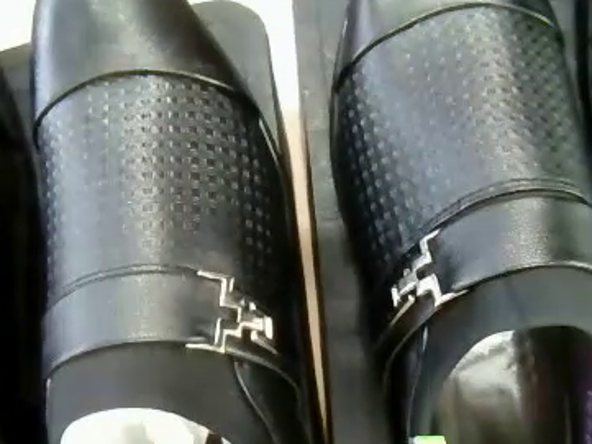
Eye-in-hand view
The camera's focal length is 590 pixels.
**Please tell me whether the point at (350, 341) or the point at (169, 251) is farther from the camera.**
the point at (350, 341)

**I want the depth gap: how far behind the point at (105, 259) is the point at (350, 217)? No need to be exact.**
roughly 6 cm

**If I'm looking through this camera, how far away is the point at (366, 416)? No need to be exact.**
roughly 24 cm

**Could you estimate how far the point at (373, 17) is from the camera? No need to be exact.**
roughly 21 cm

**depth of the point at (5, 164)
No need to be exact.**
roughly 22 cm

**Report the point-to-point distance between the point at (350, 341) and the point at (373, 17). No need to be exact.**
roughly 13 cm

